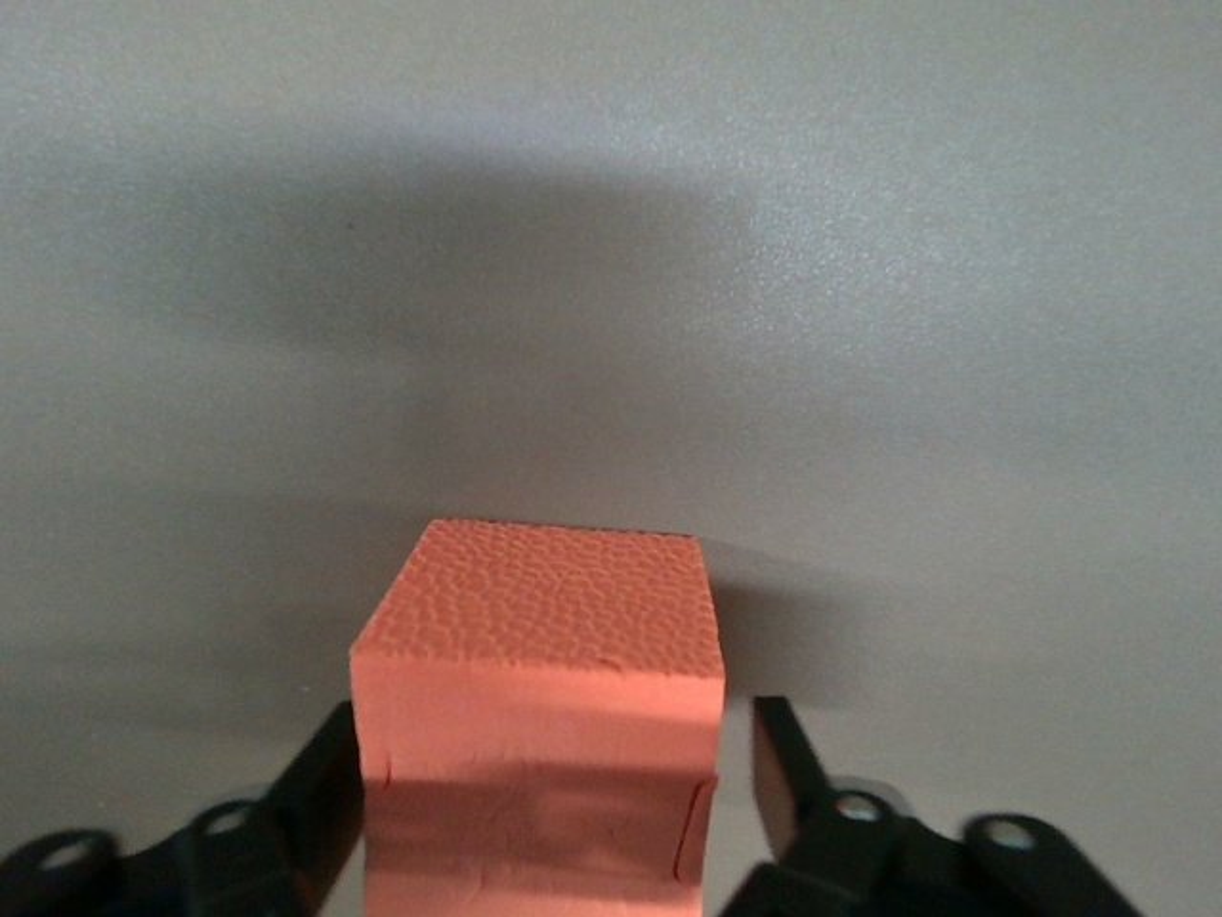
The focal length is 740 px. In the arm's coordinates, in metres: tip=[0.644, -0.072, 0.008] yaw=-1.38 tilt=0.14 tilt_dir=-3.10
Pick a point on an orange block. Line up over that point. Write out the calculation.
Orange block: pixel (541, 677)
Going straight down, the gripper lands at: (567, 730)
Error right in the image ≈ 0.000 m
Error up in the image ≈ 0.038 m
Image right, in the arm's axes = (cos(yaw), sin(yaw)) = (cos(-1.38), sin(-1.38)) = (0.190, -0.982)
Image up, in the arm's axes = (-sin(yaw), cos(yaw)) = (0.982, 0.190)
Move = error right × image right + error up × image up = 0.000 × (0.190, -0.982) + 0.038 × (0.982, 0.190) = (0.037, 0.007) m
Target = tip + move = (0.644, -0.072) + (0.037, 0.007) = (0.681, -0.065) m
Distance to move = √(0.037² + 0.007²) = 0.038 m
Lined up before moving (within 0.02 m)? 0.038 ≥ 0.02, so no
